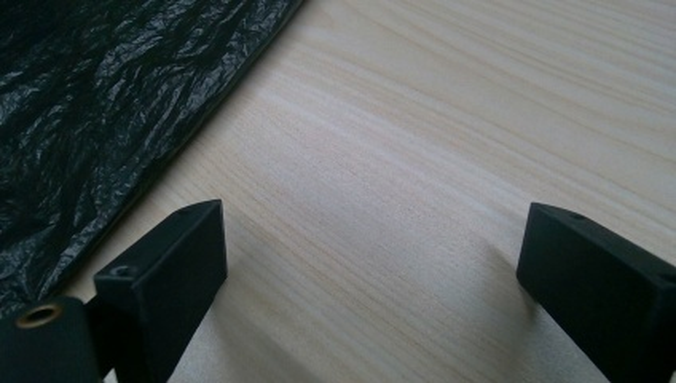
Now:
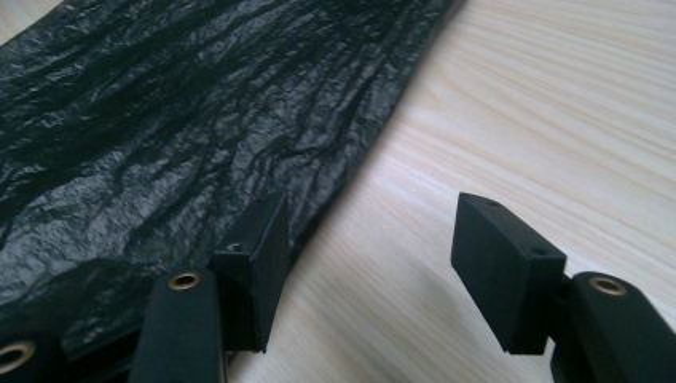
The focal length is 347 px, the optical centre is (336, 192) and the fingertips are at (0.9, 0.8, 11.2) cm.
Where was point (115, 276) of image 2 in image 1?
out of view
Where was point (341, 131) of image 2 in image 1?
[222, 41]
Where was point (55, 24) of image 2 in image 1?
out of view
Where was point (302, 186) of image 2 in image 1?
[173, 92]
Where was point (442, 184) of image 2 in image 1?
[329, 96]
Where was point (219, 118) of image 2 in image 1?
[86, 29]
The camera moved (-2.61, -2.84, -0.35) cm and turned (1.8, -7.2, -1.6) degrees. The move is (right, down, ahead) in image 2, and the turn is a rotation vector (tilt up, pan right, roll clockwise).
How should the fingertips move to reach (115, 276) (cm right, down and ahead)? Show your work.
In image 1: out of view, so can't triangulate
Depth by eye ≈ 10.4 cm
Right of the camera = (x − centre x) × depth / focal length = (115 − 336) × 10.4 / 347 = -6.6 cm
Down from the camera = (y − centre y) × depth / focal length = (276 − 192) × 10.4 / 347 = 2.5 cm
Offset = (right, down, depth) − fingertips = (-6.6, 2.5, 10.4) − (0.9, 0.8, 11.2) = (-7.5, 1.7, -0.8) cm
Between the fingers? no
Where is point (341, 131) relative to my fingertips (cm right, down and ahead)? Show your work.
In image 1: (222, 41)
Lens distortion: small
Corrected for the turn = (222, 41) rotated by (-1.8, 7.2, 1.6) degrees = (274, 56)
Disparity in y = 56 − 131 = -75 px
Pixels from centre = 56 − 192 = -136 px
Depth = (focal length × move down − pixels from centre × move ahead) / disparity = (347 × (-2.84) − (-136) × (-0.35)) / (-75) = (-985.48 − 47.6) / (-75) = -1033.08 / (-75) = 13.8 cm
Right of the camera = (x − centre x) × depth / focal length = (341 − 336) × 13.8 / 347 = 0.2 cm
Down from the camera = (y − centre y) × depth / focal length = (131 − 192) × 13.8 / 347 = -2.4 cm
Offset = (right, down, depth) − fingertips = (0.2, -2.4, 13.8) − (0.9, 0.8, 11.2) = (-0.7, -3.2, 2.6) cm
Between the fingers? no
